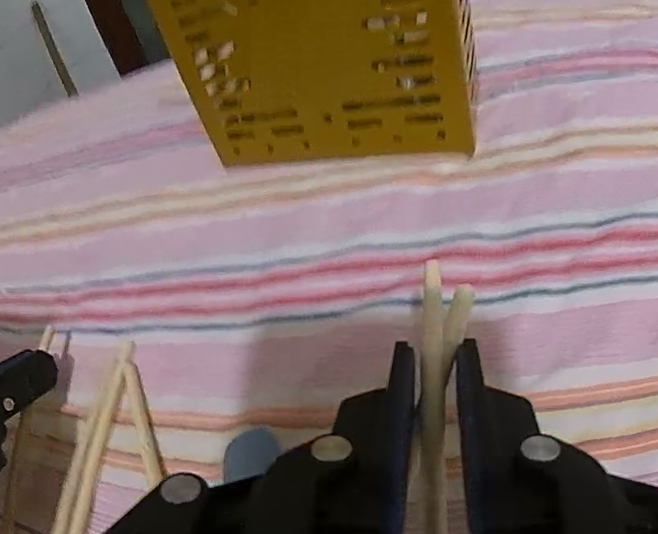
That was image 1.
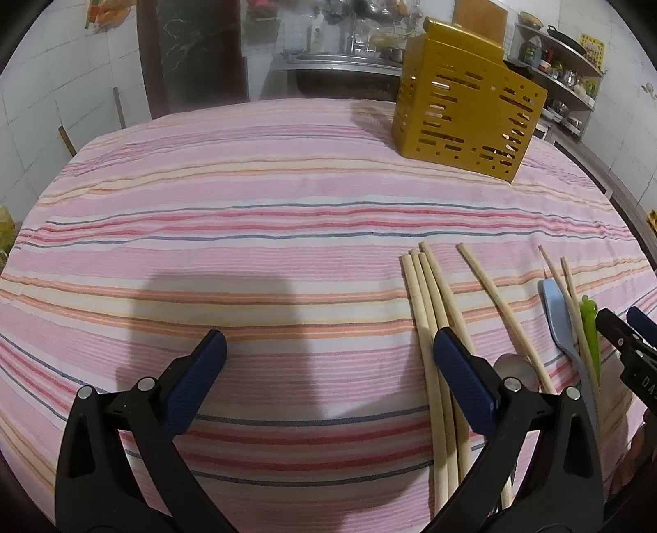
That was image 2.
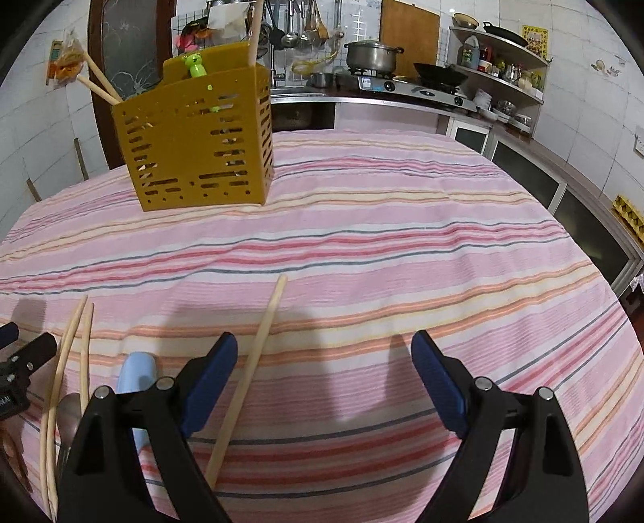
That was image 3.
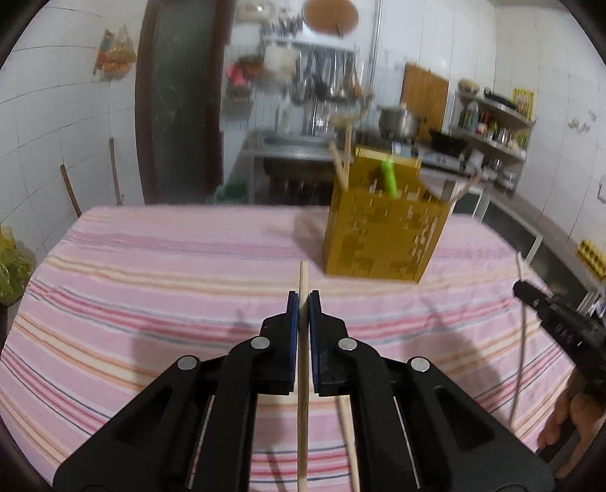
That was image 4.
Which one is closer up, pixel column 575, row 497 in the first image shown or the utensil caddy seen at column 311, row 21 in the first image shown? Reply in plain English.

In the comparison between pixel column 575, row 497 in the first image shown and the utensil caddy seen at column 311, row 21 in the first image shown, the closer to the camera is pixel column 575, row 497 in the first image shown.

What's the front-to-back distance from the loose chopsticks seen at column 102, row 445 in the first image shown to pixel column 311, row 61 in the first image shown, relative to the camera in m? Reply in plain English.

Seen from the camera, pixel column 311, row 61 in the first image shown lies further off than the loose chopsticks seen at column 102, row 445 in the first image shown by about 0.032 metres.

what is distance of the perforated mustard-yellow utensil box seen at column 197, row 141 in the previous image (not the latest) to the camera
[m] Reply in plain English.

Looking through the camera, the perforated mustard-yellow utensil box seen at column 197, row 141 in the previous image (not the latest) is about 0.180 metres away.

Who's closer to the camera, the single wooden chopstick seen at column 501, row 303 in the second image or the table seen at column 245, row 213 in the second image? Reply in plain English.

Between the single wooden chopstick seen at column 501, row 303 in the second image and the table seen at column 245, row 213 in the second image, the one closer to the camera is the single wooden chopstick.

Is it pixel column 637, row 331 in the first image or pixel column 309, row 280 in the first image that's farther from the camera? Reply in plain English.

Between pixel column 637, row 331 in the first image and pixel column 309, row 280 in the first image, the more distant from the lens is pixel column 309, row 280 in the first image.

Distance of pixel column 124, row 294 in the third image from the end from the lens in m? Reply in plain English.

The distance between the lens and pixel column 124, row 294 in the third image from the end is 0.117 metres.

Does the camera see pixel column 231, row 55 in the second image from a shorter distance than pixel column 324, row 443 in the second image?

Nope.

